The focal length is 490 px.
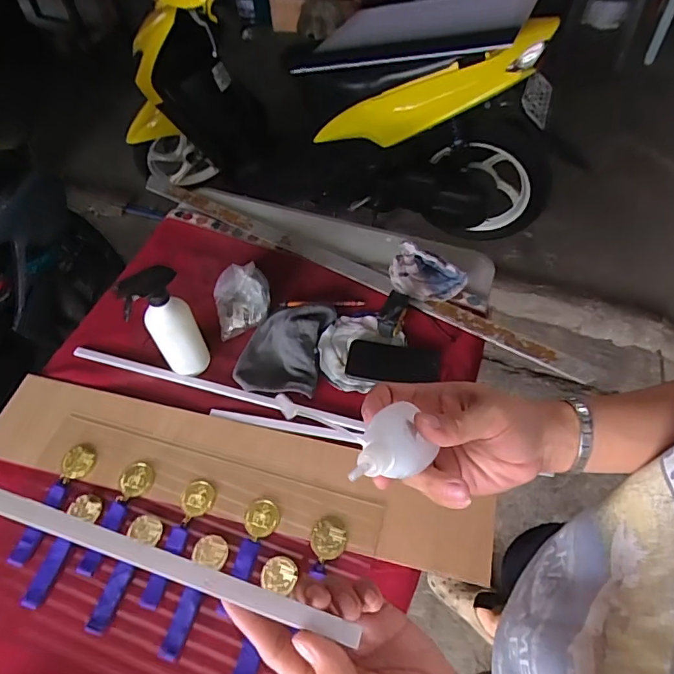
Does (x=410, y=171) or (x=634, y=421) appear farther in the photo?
(x=410, y=171)

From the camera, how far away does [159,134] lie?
1924 mm

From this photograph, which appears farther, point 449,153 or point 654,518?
point 449,153

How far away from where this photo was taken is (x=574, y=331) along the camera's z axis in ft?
5.706

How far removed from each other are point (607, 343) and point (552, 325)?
7.44 inches

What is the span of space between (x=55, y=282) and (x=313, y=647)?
1.501 metres

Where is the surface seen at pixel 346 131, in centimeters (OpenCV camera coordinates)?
(3.0, -65.7, 155.5)

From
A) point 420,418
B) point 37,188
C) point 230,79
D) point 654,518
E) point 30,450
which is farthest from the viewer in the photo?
point 230,79

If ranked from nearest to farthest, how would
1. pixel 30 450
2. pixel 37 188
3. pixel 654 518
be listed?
pixel 654 518, pixel 30 450, pixel 37 188

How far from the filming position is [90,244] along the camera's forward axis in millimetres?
1642

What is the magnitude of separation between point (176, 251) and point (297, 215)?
0.264 meters

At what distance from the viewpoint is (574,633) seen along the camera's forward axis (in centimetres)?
38.5

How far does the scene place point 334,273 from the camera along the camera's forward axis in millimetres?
963

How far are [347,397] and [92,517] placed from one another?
417 millimetres

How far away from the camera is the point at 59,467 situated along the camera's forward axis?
0.747 metres

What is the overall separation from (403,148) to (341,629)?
60.18 inches

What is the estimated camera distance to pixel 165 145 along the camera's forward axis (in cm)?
205.6

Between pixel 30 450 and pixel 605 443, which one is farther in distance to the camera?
pixel 30 450

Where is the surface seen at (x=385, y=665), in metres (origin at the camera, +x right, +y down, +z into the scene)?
(0.030, 0.205, 0.303)

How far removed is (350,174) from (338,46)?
379 millimetres

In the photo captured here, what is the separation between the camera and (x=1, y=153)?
1184mm

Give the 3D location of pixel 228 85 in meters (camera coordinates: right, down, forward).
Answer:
(-0.405, -0.939, 1.817)

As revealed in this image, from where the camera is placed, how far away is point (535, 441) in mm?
347
